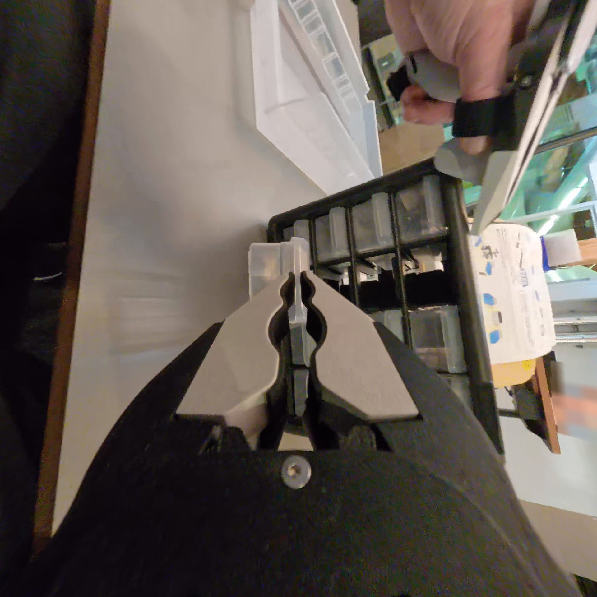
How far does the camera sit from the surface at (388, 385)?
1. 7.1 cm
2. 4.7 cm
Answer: 1
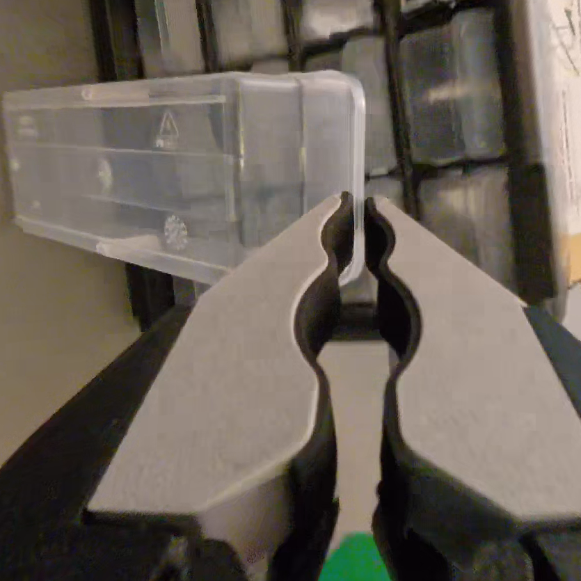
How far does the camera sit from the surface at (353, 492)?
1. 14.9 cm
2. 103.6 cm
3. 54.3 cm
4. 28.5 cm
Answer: 3
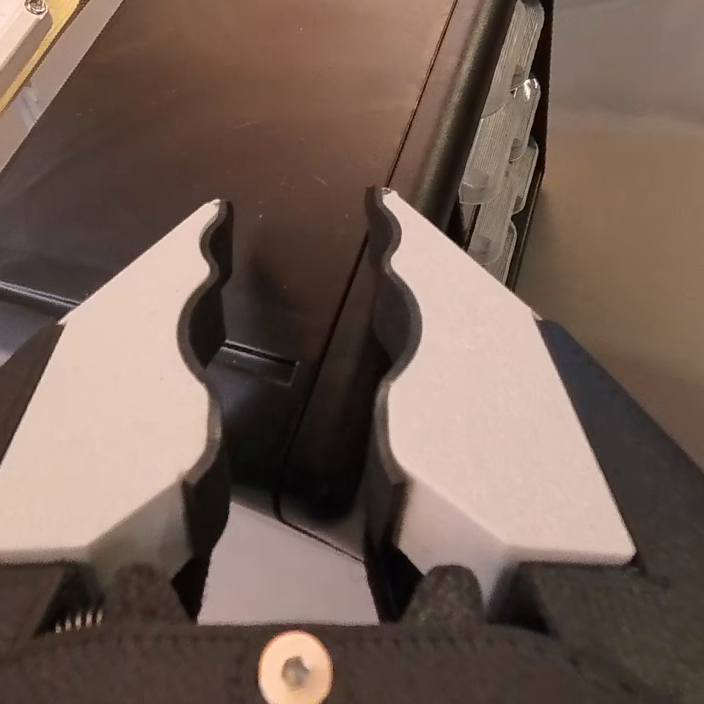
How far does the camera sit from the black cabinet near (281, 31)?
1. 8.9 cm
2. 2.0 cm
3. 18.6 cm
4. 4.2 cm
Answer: 3
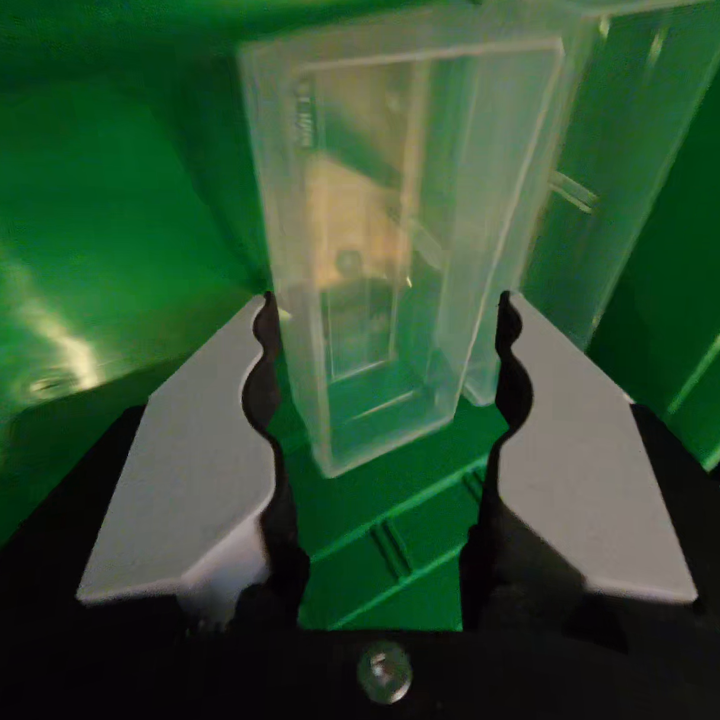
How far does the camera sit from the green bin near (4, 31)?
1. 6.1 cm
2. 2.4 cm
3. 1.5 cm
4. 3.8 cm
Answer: 4
